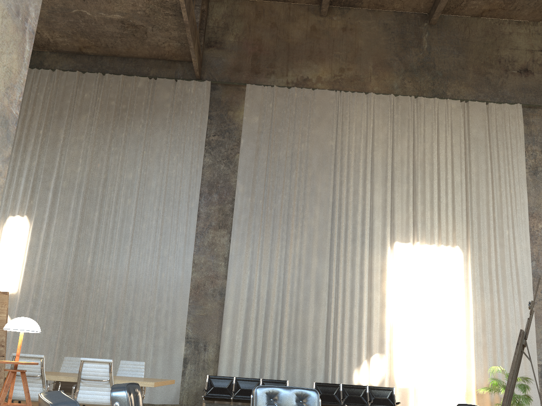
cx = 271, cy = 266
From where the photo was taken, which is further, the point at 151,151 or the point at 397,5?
the point at 397,5

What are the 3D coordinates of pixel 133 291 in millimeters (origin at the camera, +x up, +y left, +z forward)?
(-624, 3412, 11512)

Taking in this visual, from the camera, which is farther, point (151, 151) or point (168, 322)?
point (151, 151)

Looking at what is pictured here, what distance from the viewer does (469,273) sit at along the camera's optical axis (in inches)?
464

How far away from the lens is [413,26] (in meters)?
13.6

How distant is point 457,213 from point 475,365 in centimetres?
388

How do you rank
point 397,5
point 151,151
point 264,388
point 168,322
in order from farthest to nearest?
point 397,5 → point 151,151 → point 168,322 → point 264,388

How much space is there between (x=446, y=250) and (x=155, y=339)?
7671 mm

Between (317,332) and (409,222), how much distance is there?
3.75m

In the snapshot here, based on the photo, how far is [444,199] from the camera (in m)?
12.3

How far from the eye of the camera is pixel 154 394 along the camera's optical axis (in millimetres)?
10977

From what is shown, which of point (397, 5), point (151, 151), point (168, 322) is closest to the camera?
point (168, 322)

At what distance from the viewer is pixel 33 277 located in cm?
1151

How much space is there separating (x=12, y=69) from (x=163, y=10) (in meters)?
8.79

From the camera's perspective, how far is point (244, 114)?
497 inches

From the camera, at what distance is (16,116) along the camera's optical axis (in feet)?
12.8

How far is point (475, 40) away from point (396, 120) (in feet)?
12.1

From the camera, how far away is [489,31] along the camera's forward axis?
13.6 meters

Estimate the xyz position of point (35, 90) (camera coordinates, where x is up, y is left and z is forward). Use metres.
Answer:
(4.76, 6.38, 12.59)

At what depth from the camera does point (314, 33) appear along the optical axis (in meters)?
13.4

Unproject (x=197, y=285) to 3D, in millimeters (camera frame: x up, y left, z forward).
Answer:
(-490, 1864, 11741)

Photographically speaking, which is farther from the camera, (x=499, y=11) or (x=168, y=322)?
(x=499, y=11)

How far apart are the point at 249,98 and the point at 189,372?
294 inches
